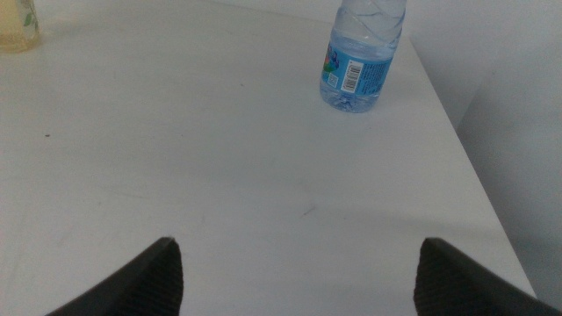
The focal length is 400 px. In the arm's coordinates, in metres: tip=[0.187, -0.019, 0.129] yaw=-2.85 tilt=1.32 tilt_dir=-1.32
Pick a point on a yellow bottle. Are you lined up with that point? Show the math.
Yellow bottle: pixel (18, 17)
Spot straight below the gripper: below the image
Offset right in the image ≈ -0.260 m
Offset up in the image ≈ 0.318 m
Image right, in the arm's axes = (cos(yaw), sin(yaw)) = (cos(-2.85), sin(-2.85)) = (-0.958, -0.287)
Image up, in the arm's axes = (-sin(yaw), cos(yaw)) = (0.287, -0.958)
Move = offset right × image right + offset up × image up = -0.260 × (-0.958, -0.287) + 0.318 × (0.287, -0.958) = (0.340, -0.230) m
Goal = tip + move = (0.187, -0.019) + (0.340, -0.230) = (0.527, -0.249) m
Length of the move = √(0.340² + (-0.230)²) = 0.410 m
Lined up (within 0.02 m)? 0.410 ≥ 0.02, so no
